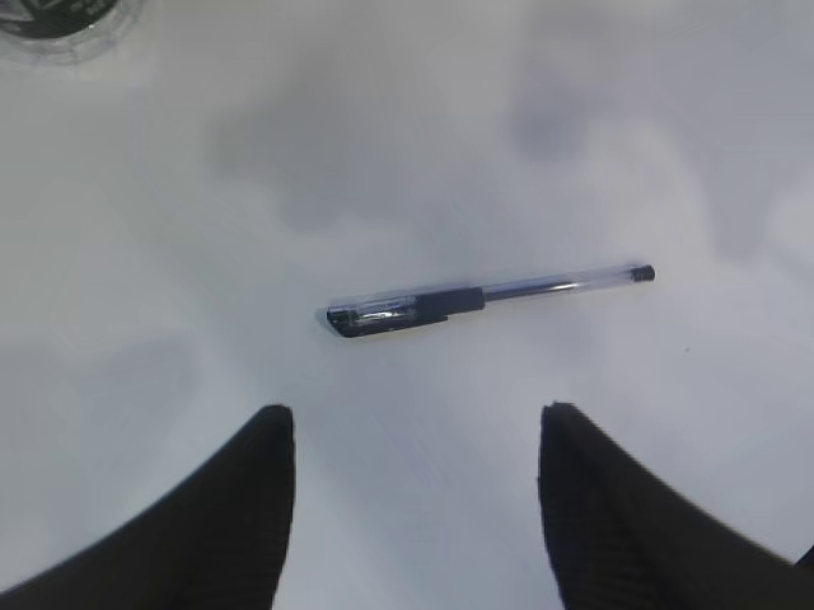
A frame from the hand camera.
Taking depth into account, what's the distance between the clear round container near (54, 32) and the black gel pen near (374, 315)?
15.9 cm
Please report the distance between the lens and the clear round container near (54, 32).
22.9 cm
